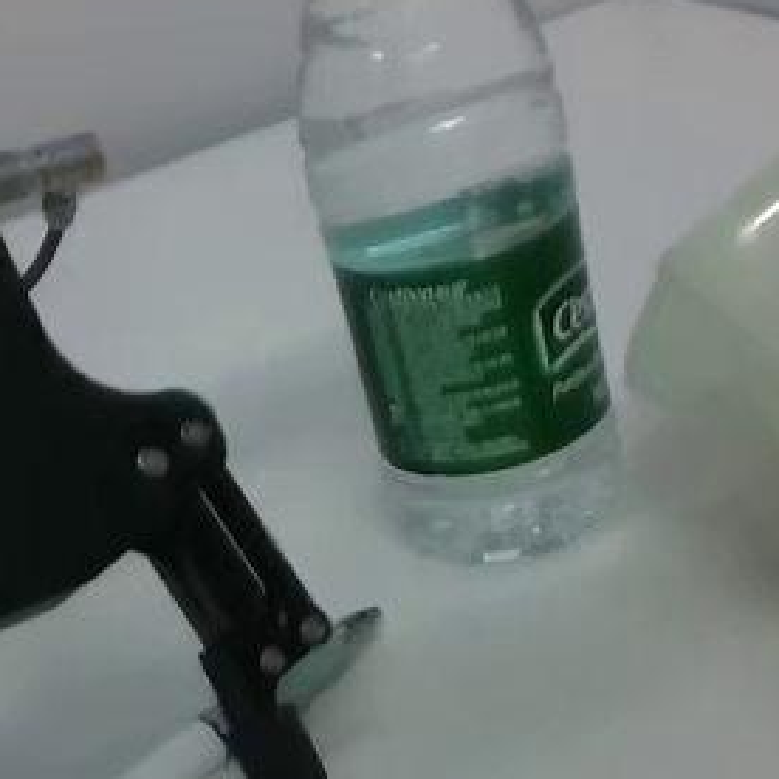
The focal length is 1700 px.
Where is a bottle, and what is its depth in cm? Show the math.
Pixel: (438, 159)
Endpoints: (332, 255), (577, 214)
Span in pixels = sqrt((577 - 332)^2 + (255 - 214)^2) = 248 px
True span ≈ 5.6 cm
Distance from the camera = focal length * true span / span in pixels = 1700 * 5.6 / 248 = 38.4 cm
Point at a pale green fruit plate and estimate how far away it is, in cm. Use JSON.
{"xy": [757, 337], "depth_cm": 43.6}
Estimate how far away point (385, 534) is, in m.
0.457
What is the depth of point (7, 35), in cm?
78.5
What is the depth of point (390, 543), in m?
0.452
